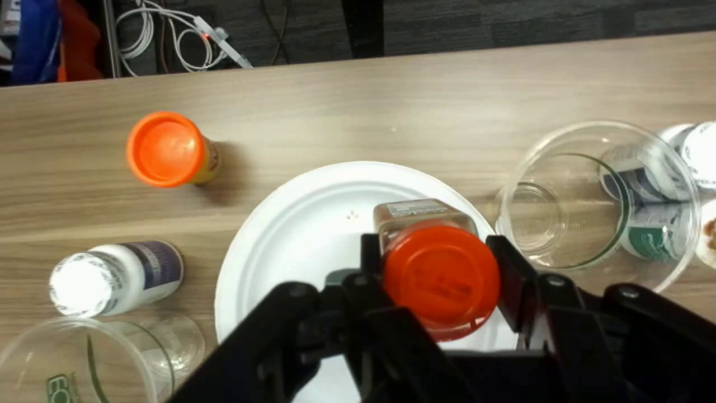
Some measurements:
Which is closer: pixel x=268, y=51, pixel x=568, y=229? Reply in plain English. Pixel x=568, y=229 is the nearer one.
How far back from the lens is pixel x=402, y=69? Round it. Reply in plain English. 13 inches from the camera.
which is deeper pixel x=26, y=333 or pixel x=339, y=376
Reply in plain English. Pixel x=339, y=376 is farther.
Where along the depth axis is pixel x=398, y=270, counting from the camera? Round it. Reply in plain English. Roughly 6 inches.
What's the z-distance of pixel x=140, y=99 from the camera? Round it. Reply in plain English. Roughly 13 inches from the viewpoint.
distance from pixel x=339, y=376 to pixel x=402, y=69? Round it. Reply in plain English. Somewhere around 10 inches.
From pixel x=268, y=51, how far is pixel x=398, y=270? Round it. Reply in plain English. About 57 inches apart.
